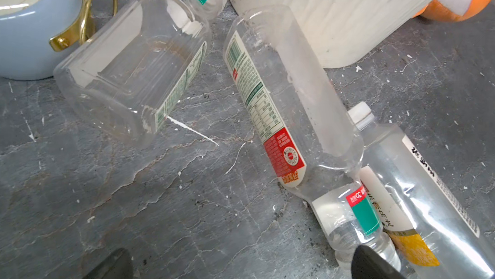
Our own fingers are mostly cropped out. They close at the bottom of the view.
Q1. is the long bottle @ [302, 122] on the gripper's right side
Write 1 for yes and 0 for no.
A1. 1

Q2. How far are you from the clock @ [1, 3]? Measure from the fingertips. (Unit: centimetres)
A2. Roughly 20.1 cm.

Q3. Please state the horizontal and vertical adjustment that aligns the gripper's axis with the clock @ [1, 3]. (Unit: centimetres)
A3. 14.8 cm left, 9.0 cm up.

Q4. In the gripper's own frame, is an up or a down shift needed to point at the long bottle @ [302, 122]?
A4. Up.

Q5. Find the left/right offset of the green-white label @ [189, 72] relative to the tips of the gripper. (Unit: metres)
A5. 0.038 m left.

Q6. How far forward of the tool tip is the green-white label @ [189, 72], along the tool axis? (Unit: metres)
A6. Roughly 0.114 m.

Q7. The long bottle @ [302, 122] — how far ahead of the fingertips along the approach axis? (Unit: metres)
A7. Roughly 0.084 m.

